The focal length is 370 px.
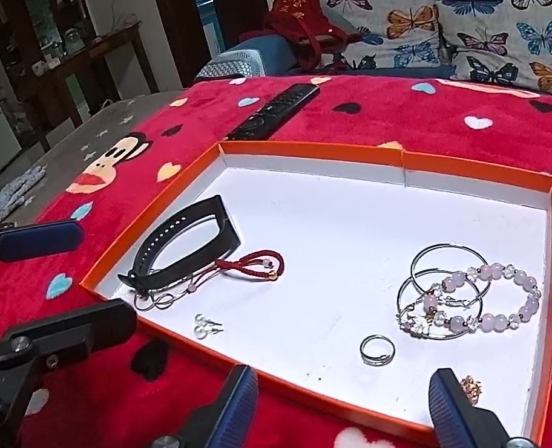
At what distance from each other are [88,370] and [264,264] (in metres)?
0.15

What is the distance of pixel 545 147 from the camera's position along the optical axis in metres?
0.28

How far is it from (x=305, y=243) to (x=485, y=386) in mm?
148

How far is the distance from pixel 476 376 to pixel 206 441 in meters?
0.14

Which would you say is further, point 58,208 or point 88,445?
point 58,208

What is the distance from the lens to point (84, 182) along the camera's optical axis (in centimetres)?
44.9

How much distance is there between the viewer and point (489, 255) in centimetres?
20.0

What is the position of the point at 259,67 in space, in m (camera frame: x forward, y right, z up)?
(1.338, -0.079, 0.600)

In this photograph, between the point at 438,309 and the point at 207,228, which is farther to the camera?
the point at 207,228

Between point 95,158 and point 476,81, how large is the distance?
1296 millimetres

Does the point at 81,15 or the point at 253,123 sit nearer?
the point at 253,123

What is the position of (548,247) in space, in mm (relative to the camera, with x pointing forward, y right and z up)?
(186, 168, -10)

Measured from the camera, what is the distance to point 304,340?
0.20m

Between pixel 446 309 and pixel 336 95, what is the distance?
33.6 centimetres

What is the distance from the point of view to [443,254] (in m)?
0.21

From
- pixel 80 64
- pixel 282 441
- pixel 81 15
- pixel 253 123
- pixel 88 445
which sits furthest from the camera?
pixel 81 15

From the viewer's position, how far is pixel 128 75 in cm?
271.4

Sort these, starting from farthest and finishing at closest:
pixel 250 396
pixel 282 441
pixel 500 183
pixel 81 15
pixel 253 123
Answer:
pixel 81 15 → pixel 253 123 → pixel 500 183 → pixel 282 441 → pixel 250 396

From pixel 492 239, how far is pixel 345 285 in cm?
10.1

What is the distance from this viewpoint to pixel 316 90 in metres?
0.45

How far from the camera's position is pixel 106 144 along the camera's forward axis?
564mm

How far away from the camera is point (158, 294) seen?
0.26m

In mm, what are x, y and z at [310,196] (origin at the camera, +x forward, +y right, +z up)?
(293, 27, 22)
